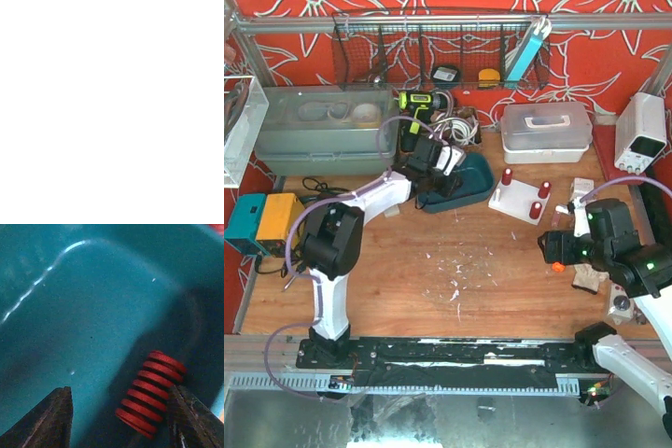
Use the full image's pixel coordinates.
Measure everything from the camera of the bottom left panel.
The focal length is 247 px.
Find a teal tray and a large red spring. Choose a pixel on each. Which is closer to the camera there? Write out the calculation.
Teal tray: at (101, 282), depth ≈ 20.8 cm
Large red spring: at (151, 393), depth ≈ 16.3 cm
Comparison: 16.3 < 20.8
Closer to the camera: large red spring
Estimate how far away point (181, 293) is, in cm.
20.6
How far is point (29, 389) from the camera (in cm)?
17.8
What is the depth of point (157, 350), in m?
0.193
